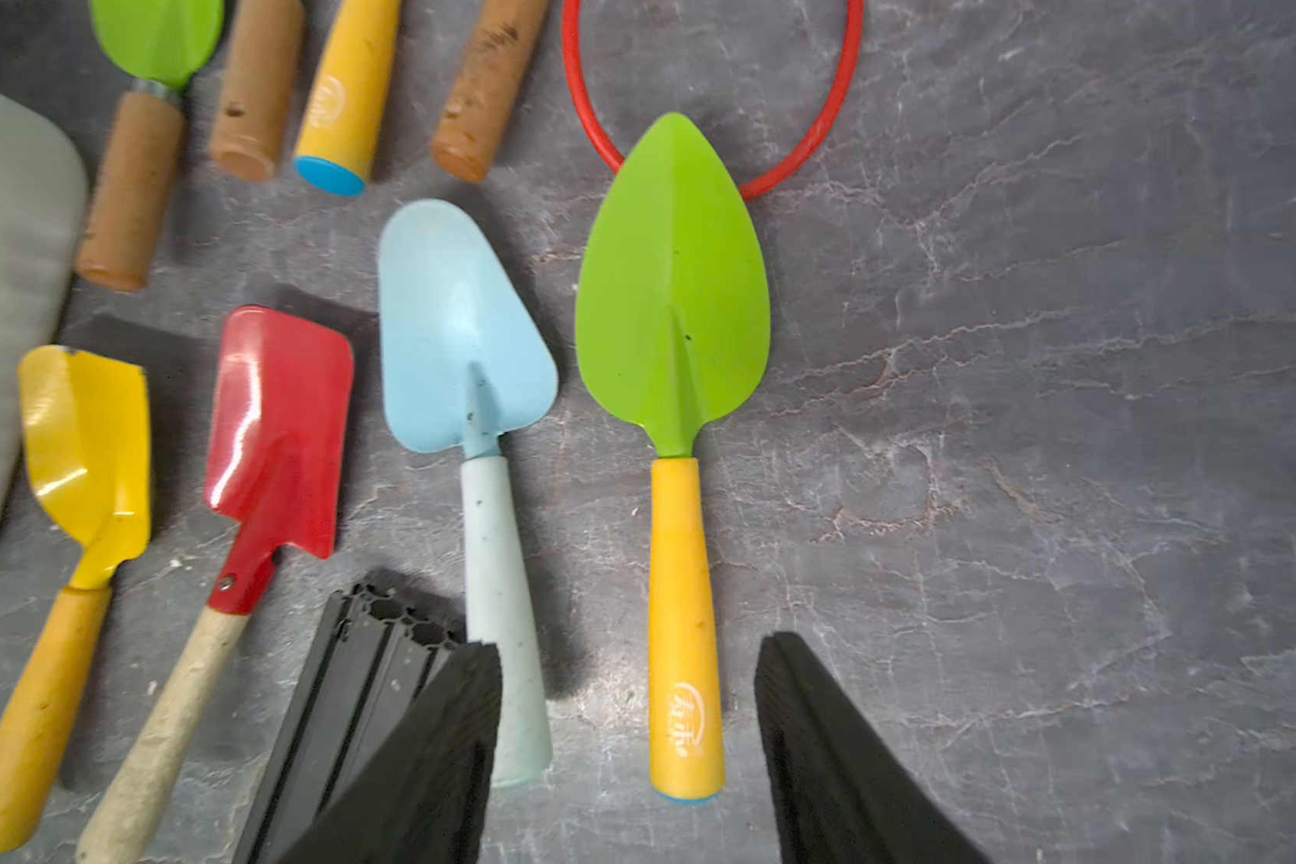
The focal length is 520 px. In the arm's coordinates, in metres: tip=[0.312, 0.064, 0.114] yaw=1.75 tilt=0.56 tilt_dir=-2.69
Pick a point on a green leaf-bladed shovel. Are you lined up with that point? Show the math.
Green leaf-bladed shovel: at (673, 299)
Spot straight below the gripper: (673, 561)
Offset right in the image ≈ -0.001 m
Offset up in the image ≈ 0.089 m
Image right, in the arm's axes = (cos(yaw), sin(yaw)) = (cos(1.75), sin(1.75)) = (-0.178, 0.984)
Image up, in the arm's axes = (-sin(yaw), cos(yaw)) = (-0.984, -0.178)
Move = offset right * image right + offset up * image up = -0.001 * (-0.178, 0.984) + 0.089 * (-0.984, -0.178) = (-0.087, -0.017) m
New position = tip + move = (0.312, 0.064) + (-0.087, -0.017) = (0.225, 0.047) m
Distance to move = sqrt((-0.087)^2 + (-0.017)^2) = 0.089 m
Lined up (within 0.02 m)? 0.089 >= 0.02, so no
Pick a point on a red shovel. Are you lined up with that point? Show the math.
Red shovel: at (274, 428)
Spot straight below the gripper: (673, 561)
Offset right in the image ≈ -0.177 m
Offset up in the image ≈ 0.042 m
Image right, in the arm's axes = (cos(yaw), sin(yaw)) = (cos(1.75), sin(1.75)) = (-0.178, 0.984)
Image up, in the arm's axes = (-sin(yaw), cos(yaw)) = (-0.984, -0.178)
Move = offset right * image right + offset up * image up = -0.177 * (-0.178, 0.984) + 0.042 * (-0.984, -0.178) = (-0.010, -0.182) m
New position = tip + move = (0.312, 0.064) + (-0.010, -0.182) = (0.302, -0.118) m
Distance to move = sqrt((-0.010)^2 + (-0.182)^2) = 0.182 m
Lined up (within 0.02 m)? 0.182 >= 0.02, so no
